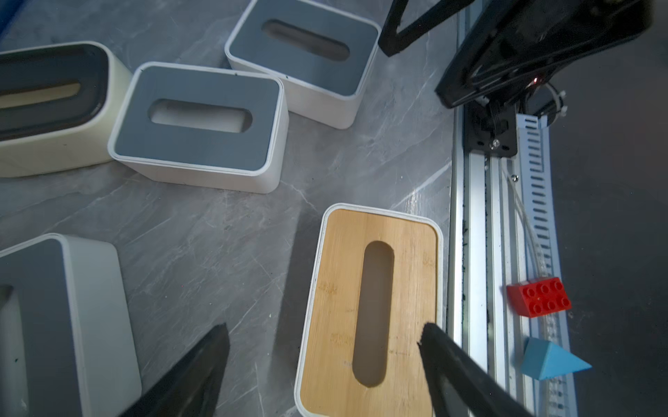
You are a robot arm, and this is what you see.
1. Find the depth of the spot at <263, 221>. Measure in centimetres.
Somewhere near 30 centimetres.
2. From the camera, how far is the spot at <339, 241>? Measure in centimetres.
It's roughly 24 centimetres from the lens.
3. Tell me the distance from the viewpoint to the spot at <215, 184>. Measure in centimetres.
29 centimetres or so.
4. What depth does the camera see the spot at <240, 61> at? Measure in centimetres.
The camera is 29 centimetres from the spot at <240, 61>.
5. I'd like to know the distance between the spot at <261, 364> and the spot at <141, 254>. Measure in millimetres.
Looks like 188 millimetres.
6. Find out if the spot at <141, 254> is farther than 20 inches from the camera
No
